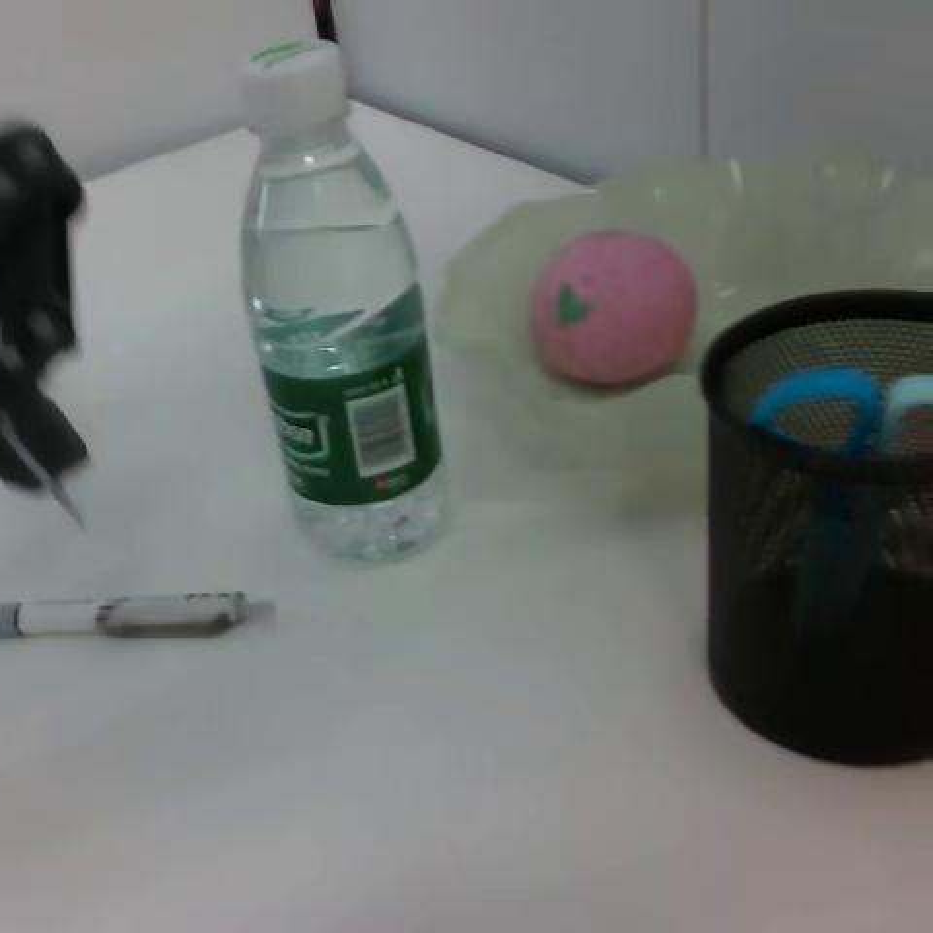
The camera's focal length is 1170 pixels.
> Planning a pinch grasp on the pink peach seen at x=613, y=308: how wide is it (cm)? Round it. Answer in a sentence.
The breadth of the pink peach seen at x=613, y=308 is about 7 centimeters.
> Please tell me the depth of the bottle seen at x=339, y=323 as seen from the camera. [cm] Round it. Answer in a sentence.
Looking through the camera, the bottle seen at x=339, y=323 is about 38 centimeters away.
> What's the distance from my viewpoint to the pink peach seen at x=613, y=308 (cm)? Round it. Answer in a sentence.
The estimated depth of the pink peach seen at x=613, y=308 from the camera is 47 centimeters.
